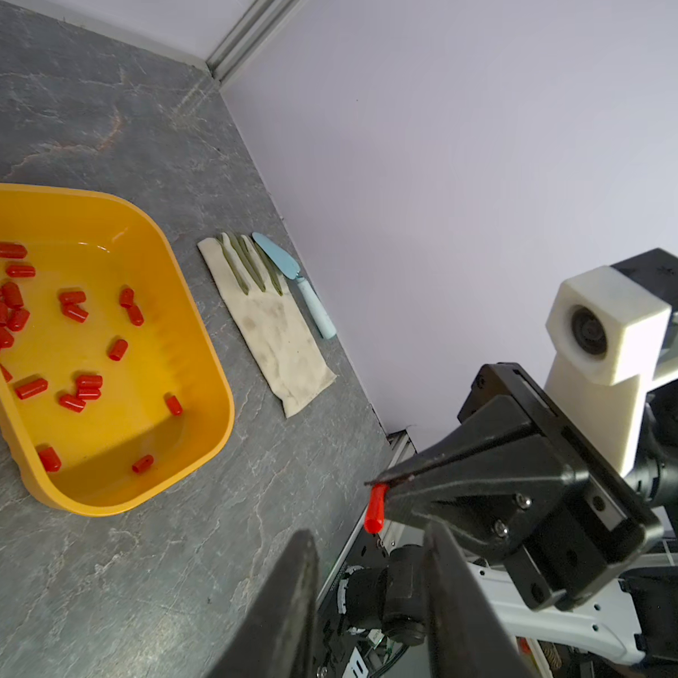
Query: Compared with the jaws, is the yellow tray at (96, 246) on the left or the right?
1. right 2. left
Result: 2
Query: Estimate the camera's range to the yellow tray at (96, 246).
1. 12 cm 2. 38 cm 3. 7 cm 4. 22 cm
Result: 2
